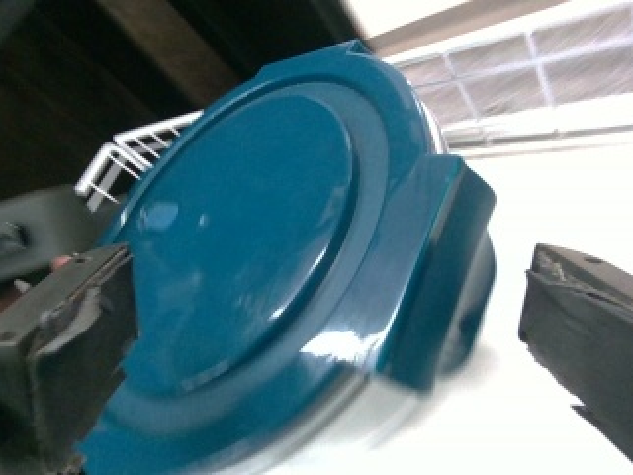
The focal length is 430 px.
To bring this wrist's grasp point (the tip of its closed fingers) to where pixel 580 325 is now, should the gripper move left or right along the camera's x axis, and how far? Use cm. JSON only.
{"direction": "right", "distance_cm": 4.2}

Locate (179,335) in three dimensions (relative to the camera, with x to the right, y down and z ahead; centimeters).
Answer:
(-4.0, 2.9, 12.4)

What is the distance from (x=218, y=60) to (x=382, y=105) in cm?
140.9

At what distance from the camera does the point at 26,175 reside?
1.02m

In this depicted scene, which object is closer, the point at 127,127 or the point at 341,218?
the point at 341,218

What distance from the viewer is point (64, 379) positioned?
6.3cm

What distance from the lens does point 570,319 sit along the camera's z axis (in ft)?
0.25

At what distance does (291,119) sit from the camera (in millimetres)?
149

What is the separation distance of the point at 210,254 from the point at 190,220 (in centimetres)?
2.5

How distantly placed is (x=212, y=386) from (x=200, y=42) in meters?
1.42

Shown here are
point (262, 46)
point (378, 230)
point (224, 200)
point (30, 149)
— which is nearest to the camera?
point (378, 230)

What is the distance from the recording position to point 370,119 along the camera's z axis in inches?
4.91

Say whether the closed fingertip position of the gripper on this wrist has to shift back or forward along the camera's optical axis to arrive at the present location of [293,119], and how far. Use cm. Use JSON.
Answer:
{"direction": "forward", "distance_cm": 3.6}

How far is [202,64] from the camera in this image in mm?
1335

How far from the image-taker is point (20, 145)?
99.8cm

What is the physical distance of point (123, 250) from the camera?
87 mm

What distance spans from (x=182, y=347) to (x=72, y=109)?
118.9 centimetres

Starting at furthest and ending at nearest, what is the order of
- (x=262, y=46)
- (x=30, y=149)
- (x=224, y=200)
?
(x=262, y=46), (x=30, y=149), (x=224, y=200)

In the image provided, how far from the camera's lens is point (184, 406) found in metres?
0.11

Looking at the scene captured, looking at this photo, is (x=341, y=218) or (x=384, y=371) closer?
(x=384, y=371)

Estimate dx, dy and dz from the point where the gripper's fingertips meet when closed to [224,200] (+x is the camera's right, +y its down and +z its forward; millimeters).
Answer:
(-34, -19, 36)

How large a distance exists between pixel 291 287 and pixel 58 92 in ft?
3.97

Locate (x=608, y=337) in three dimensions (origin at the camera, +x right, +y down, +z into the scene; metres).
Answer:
(0.044, 0.015, 0.068)

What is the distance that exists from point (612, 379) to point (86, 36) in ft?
4.32

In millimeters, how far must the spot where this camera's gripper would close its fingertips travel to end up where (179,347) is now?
49

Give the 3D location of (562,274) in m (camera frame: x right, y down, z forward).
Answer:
(0.044, 0.007, 0.080)

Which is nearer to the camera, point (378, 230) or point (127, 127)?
point (378, 230)
